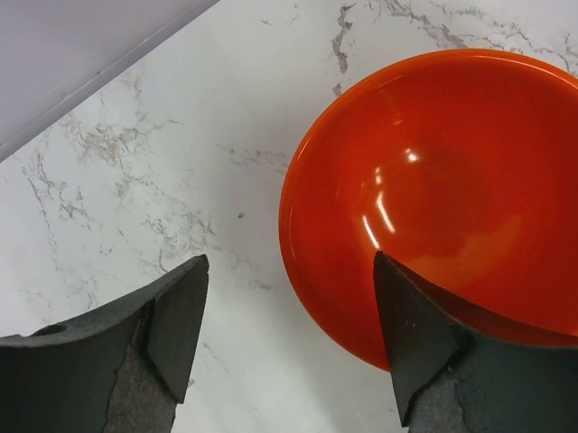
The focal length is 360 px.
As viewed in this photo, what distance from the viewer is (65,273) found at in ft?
0.69

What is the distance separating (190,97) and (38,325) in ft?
0.56

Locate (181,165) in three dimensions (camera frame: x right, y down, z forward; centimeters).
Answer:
(-6.2, -2.9, 19.4)

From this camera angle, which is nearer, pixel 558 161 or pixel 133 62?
pixel 558 161

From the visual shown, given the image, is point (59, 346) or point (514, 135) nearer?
point (59, 346)

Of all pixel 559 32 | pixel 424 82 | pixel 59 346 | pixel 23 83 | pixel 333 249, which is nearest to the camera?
pixel 59 346

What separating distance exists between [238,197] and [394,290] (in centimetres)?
10.2

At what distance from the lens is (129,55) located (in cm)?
19.4

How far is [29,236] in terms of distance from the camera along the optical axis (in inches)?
8.45

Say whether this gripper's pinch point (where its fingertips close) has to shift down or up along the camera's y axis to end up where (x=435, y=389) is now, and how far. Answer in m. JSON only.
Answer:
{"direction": "down", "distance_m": 0.022}

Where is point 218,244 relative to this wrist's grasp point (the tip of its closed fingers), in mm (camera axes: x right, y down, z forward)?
(-40, -4, 44)

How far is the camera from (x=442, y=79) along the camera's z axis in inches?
4.49

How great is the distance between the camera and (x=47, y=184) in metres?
0.21

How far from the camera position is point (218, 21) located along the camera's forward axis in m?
0.18

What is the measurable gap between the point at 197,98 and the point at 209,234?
0.242ft

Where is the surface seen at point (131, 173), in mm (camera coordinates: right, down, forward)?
(-92, -25, 200)

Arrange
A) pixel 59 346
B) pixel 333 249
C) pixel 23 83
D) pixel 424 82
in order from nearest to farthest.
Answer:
pixel 59 346 < pixel 424 82 < pixel 333 249 < pixel 23 83

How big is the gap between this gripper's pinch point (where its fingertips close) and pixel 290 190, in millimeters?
40

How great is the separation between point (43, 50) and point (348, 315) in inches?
7.71

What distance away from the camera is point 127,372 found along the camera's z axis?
0.255ft

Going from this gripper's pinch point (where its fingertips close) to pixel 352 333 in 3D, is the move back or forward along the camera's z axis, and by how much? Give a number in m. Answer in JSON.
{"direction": "back", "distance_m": 0.029}

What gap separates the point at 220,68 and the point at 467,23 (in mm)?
123

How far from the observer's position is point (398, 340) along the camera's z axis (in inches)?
4.45

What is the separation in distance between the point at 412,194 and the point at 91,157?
6.98 inches

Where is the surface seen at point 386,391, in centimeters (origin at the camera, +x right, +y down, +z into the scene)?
(4.8, 9.0, 18.3)

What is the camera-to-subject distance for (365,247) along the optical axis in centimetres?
14.8
